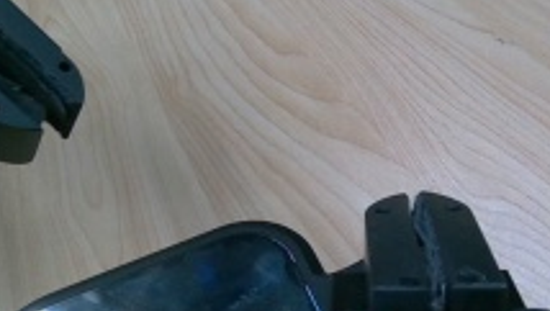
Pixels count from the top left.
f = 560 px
### I'd like to know which is nearer the camera: the point at column 134, row 194 or the point at column 158, row 75. Reply in plain English.
Measured from the camera, the closer of the point at column 134, row 194 and the point at column 158, row 75 is the point at column 134, row 194.

### Tell me the distance from the camera to the point at column 96, row 286. No need to be exact. Reply in plain English.
In camera coordinates, the point at column 96, row 286 has a depth of 13 centimetres.

### Can you estimate how far the point at column 16, row 181 is from the point at column 150, row 114? No need to be exact. Reply in plain English.
The 3D distance between the point at column 150, row 114 and the point at column 16, row 181 comes to 7 centimetres.

### Which would the camera see as farther away: the point at column 415, row 299 or the point at column 16, row 181? Reply in plain English.
For the point at column 415, row 299 versus the point at column 16, row 181, the deeper object is the point at column 16, row 181.

